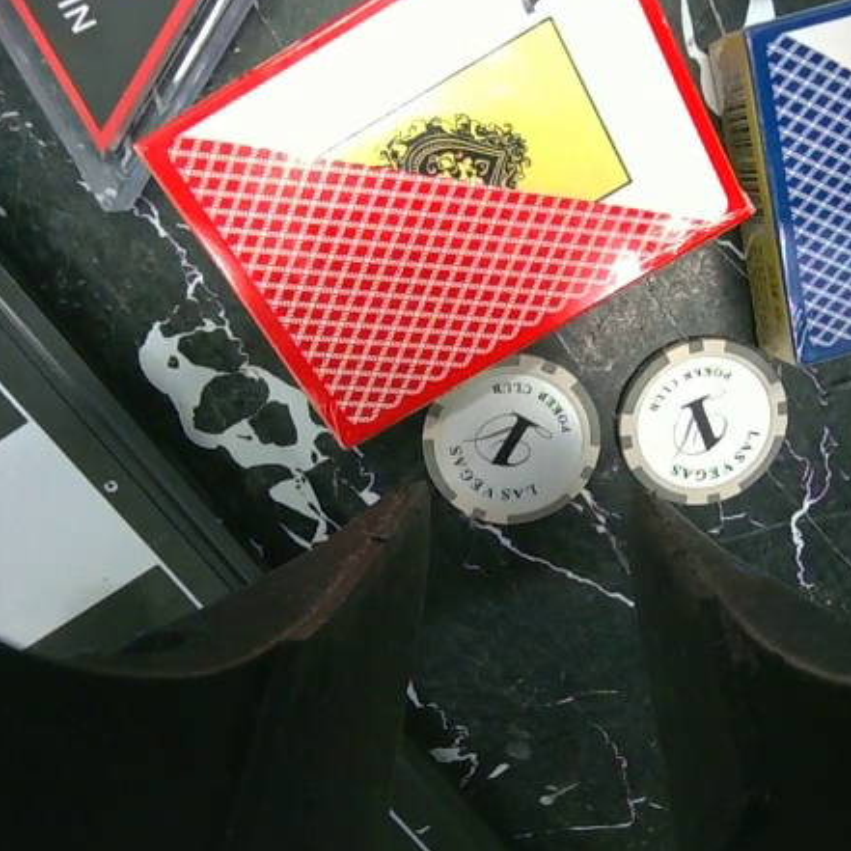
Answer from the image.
The thin poker chip @ (701, 417): how wide?
A: 0.16 meters
B: 0.02 meters
C: 0.04 meters
D: 0.08 meters
C: 0.04 meters
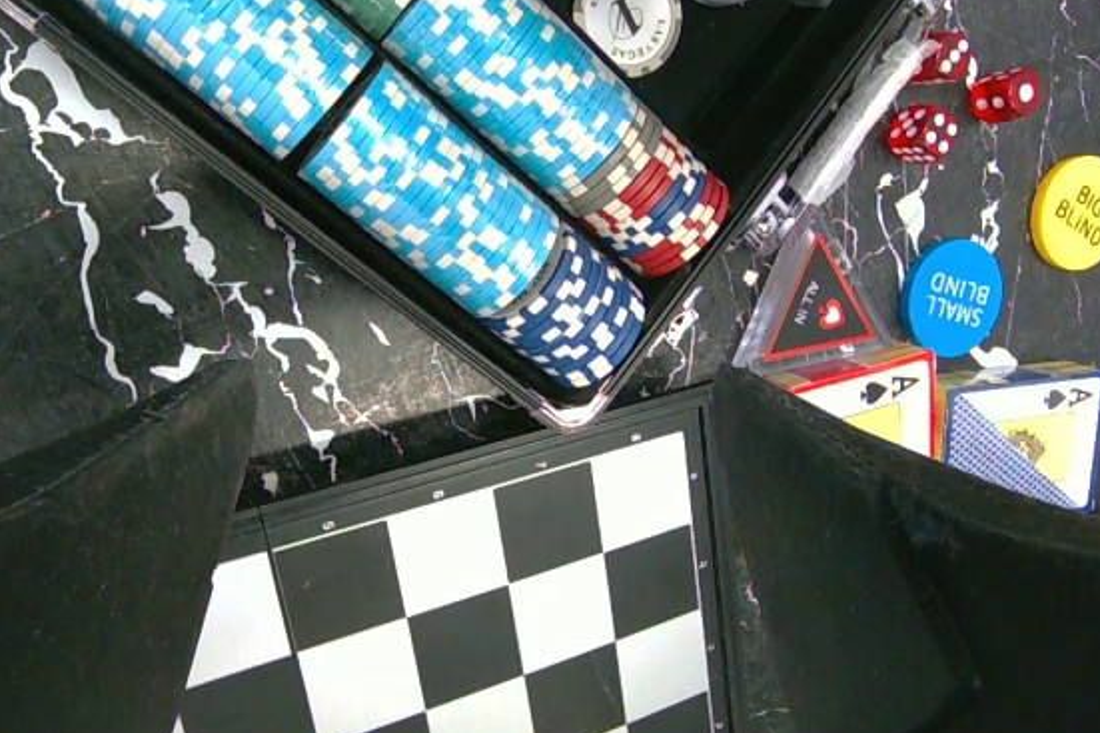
The red dice @ (921, 132): how wide?
A: 0.02 meters
B: 0.04 meters
A: 0.02 meters
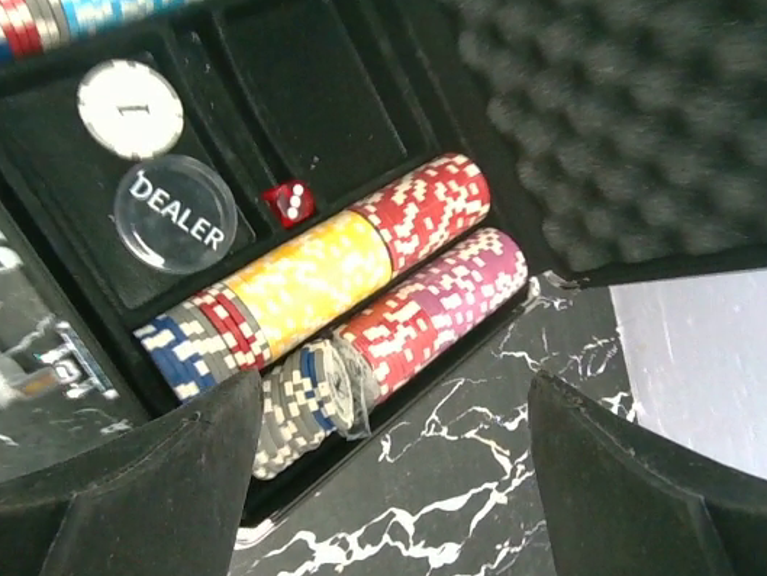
The dealer button @ (173, 203): how wide?
A: 0.01 meters
B: 0.03 meters
C: 0.02 meters
D: 0.05 meters
D: 0.05 meters
